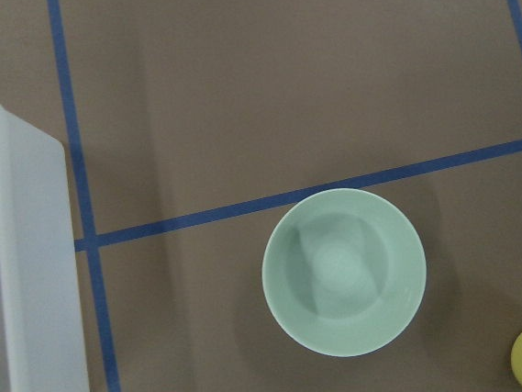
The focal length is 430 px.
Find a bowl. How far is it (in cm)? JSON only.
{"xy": [343, 272], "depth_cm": 34.8}
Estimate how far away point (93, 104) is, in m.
0.36
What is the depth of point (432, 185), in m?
0.36
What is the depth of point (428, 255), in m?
0.35
